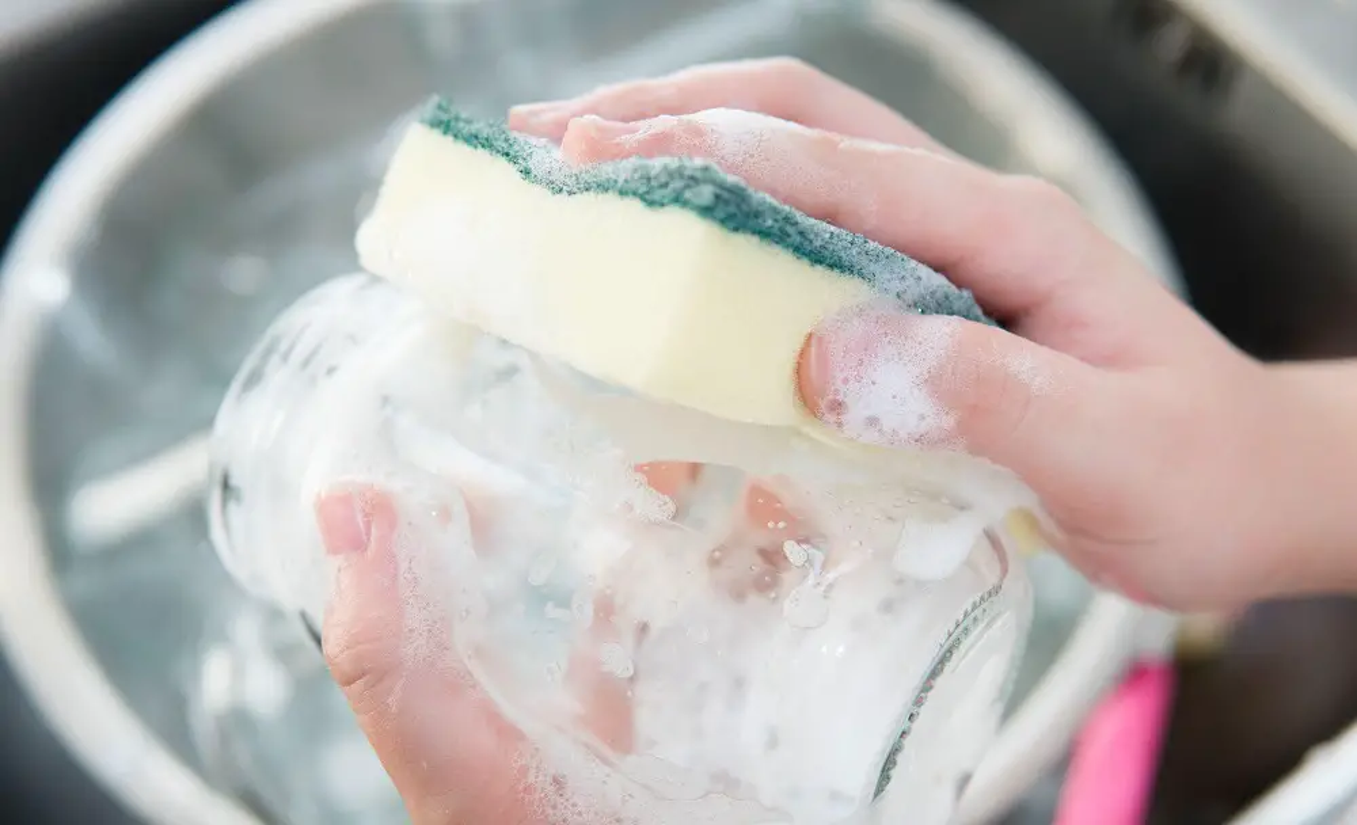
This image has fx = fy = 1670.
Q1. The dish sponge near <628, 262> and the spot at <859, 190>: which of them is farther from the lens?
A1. The spot at <859, 190>

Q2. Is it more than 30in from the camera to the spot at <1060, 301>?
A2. No

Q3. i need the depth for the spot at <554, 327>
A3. 28.3cm

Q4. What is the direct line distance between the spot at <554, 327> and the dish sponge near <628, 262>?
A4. 2.0cm

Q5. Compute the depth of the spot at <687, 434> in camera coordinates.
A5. 31.2cm

